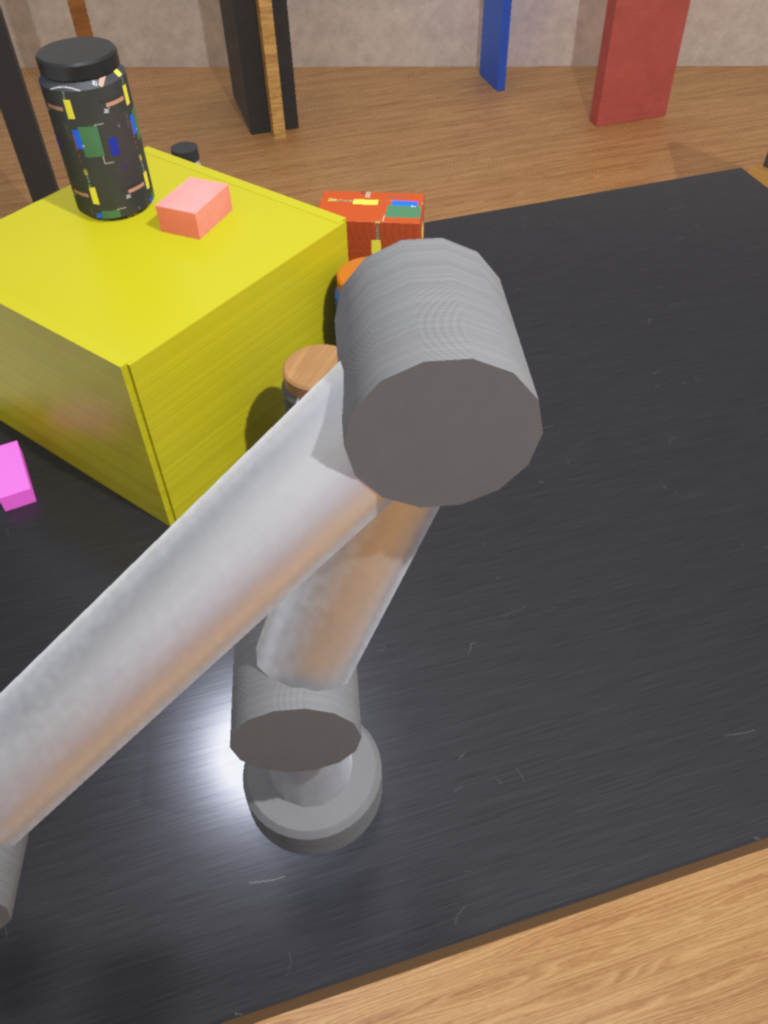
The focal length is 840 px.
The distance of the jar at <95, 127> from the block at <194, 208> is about 10.4 cm.
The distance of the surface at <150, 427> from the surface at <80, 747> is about 38.2 cm.
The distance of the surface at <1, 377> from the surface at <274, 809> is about 51.0 cm.
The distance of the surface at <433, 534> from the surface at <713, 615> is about 24.9 cm.
